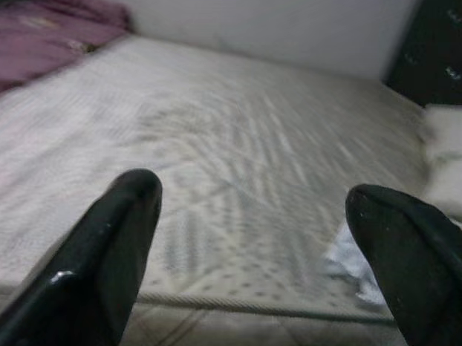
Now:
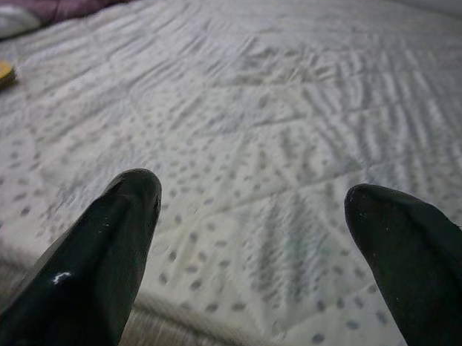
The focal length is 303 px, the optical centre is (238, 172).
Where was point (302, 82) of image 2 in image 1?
[189, 133]
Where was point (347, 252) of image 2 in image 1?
[223, 238]
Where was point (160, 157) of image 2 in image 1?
[84, 203]
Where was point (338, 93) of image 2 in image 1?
[215, 138]
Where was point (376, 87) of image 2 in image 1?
[243, 129]
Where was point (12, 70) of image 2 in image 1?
out of view
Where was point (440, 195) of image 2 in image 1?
[285, 194]
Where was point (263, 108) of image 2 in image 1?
[160, 157]
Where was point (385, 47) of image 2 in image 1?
[250, 98]
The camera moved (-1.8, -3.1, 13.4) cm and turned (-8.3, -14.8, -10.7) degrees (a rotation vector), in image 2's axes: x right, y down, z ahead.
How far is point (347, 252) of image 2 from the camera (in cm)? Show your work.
In image 1: (223, 238)
Lens distortion: small
Without the rotation = (223, 238) rotated by (8.3, 14.8, 10.7) degrees = (293, 197)
Shift in y = 197 - 252 = -55 px
Pixels from centre = 197 - 172 = 25 px
Depth = (focal length * move down - pixels from centre * move ahead) / shift = (303 * (-3.1) - 25 * 13.4) / (-55) = (-939.3 - 335) / (-55) = -1274.3 / (-55) = 23.2 cm
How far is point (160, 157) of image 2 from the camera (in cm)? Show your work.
In image 1: (84, 203)
Lens distortion: small
Without the rotation = (84, 203) rotated by (8.3, 14.8, 10.7) degrees = (174, 139)
Shift in y = 139 - 157 = -18 px
Pixels from centre = 139 - 172 = -33 px
Depth = (focal length * move down - pixels from centre * move ahead) / shift = (303 * (-3.1) - (-33) * 13.4) / (-18) = (-939.3 - (-442.2)) / (-18) = -497.1 / (-18) = 27.6 cm
